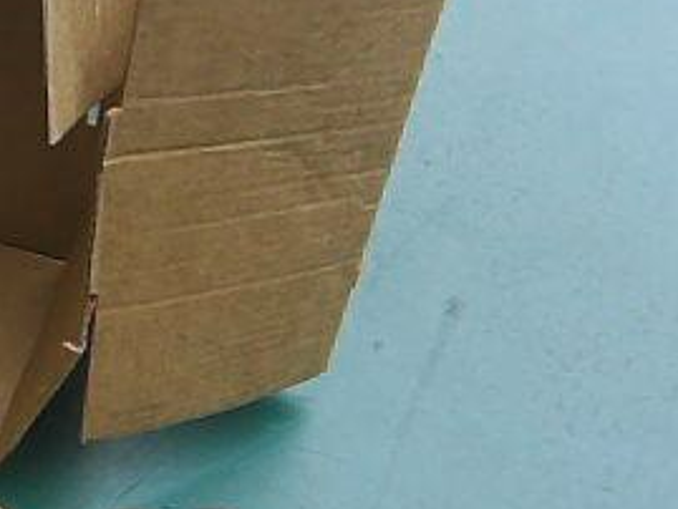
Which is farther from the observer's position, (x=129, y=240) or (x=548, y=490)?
(x=548, y=490)

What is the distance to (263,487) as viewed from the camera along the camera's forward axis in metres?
0.423

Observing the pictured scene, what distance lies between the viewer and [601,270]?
52.2cm

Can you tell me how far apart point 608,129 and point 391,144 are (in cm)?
25.9

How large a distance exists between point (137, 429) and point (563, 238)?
224 millimetres

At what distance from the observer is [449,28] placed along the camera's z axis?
59.8 centimetres

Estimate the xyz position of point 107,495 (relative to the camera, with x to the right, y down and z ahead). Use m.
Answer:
(-0.077, 0.080, 0.407)

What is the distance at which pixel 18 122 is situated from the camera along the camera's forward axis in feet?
1.338

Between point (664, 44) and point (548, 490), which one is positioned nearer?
point (548, 490)

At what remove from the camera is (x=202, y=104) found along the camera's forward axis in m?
0.287

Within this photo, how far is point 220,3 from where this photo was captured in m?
0.267

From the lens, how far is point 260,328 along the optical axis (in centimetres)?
37.3

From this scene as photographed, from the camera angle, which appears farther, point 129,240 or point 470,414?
point 470,414

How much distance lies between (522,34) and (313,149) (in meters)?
0.308

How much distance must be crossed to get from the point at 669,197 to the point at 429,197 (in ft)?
0.346

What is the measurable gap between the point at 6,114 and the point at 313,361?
0.131m

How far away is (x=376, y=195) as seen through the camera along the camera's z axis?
355mm

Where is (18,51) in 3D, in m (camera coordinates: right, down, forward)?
(-0.100, -0.064, 0.384)

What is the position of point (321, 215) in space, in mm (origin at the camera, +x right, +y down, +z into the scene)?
(-5, -11, 347)

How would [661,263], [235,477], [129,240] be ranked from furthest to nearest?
1. [661,263]
2. [235,477]
3. [129,240]

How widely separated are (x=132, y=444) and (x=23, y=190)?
3.86 inches

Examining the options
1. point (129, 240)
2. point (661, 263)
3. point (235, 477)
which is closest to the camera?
point (129, 240)

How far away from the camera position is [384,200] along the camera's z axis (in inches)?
20.48
